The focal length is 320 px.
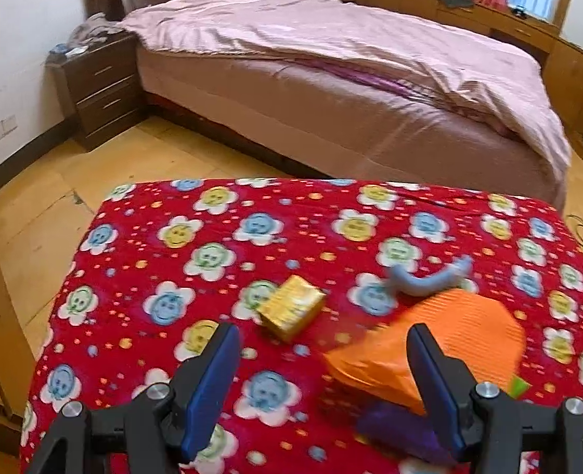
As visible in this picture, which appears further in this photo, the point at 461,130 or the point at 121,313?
the point at 461,130

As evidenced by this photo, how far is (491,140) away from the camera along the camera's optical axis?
677 millimetres

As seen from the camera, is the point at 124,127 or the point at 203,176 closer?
the point at 203,176

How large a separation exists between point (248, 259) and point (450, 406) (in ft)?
0.693

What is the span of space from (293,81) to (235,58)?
0.283 meters

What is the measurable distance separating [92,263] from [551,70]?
3233 millimetres

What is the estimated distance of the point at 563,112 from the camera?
1869 millimetres

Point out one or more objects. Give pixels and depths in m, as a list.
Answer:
- red flowered cloth (280, 234): 0.281 m

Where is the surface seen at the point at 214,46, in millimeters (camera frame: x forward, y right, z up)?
(1080, -323, 750)

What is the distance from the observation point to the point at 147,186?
327mm

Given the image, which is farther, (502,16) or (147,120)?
(502,16)

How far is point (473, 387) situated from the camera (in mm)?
71

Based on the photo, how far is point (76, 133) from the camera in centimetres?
139.6

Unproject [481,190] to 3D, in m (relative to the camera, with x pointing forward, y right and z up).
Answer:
(0.747, 0.509, 0.131)

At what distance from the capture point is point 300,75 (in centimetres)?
91.4

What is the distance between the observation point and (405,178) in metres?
0.880

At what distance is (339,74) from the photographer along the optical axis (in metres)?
0.871

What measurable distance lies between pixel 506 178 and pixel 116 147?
1.653 metres
